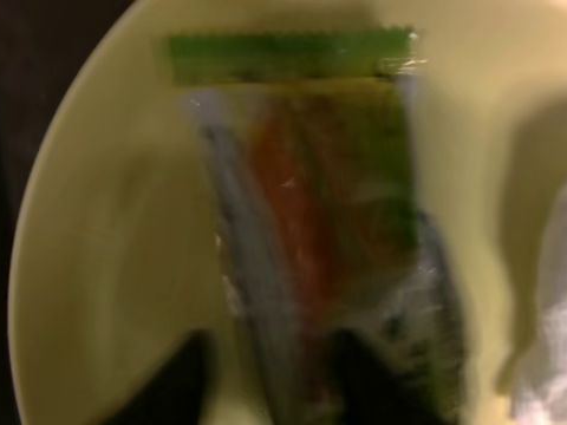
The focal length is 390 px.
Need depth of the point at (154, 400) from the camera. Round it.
6 cm.
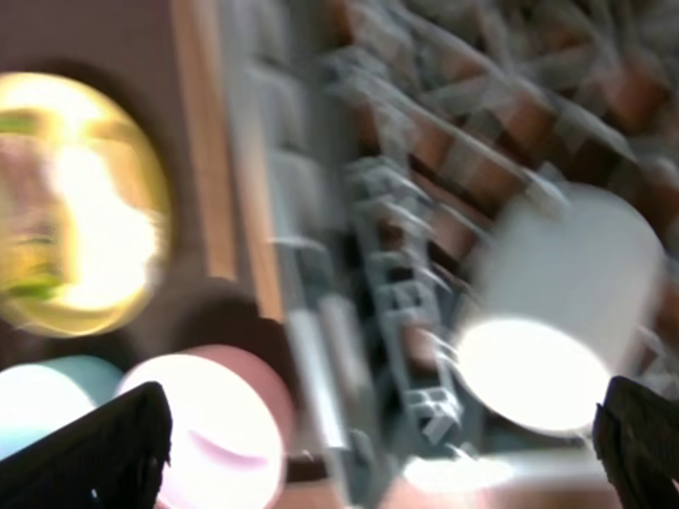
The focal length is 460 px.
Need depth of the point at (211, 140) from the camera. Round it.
30 cm.
